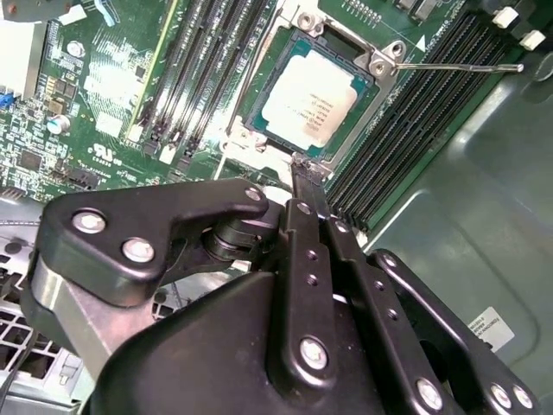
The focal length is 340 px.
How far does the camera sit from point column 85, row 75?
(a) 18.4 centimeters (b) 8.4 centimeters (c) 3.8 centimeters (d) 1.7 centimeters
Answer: (a) 18.4 centimeters
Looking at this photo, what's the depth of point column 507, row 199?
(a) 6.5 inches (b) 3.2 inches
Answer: (a) 6.5 inches
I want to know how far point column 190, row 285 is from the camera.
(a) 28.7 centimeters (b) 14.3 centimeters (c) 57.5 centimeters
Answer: (a) 28.7 centimeters
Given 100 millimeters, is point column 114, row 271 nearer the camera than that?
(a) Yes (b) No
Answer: (a) Yes
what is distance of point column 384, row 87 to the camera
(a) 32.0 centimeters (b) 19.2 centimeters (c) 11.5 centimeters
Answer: (b) 19.2 centimeters
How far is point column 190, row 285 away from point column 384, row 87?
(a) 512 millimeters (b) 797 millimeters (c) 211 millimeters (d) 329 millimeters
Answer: (c) 211 millimeters
